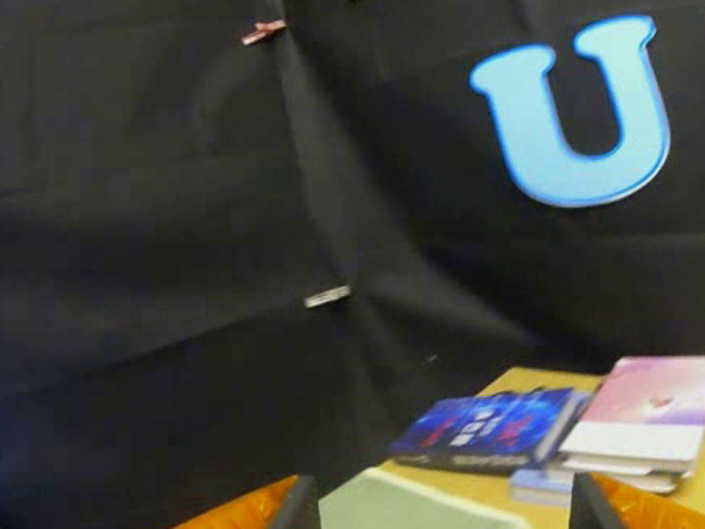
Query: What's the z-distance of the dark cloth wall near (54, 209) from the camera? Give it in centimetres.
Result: 93.3 cm
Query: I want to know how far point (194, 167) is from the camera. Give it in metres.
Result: 1.117 m
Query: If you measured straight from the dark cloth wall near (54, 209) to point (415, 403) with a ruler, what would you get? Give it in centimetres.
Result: 97.1 cm
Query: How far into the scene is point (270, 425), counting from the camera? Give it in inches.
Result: 43.6 in
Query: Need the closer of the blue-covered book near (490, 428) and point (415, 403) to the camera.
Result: The blue-covered book near (490, 428)
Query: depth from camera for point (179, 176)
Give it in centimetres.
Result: 109.3 cm
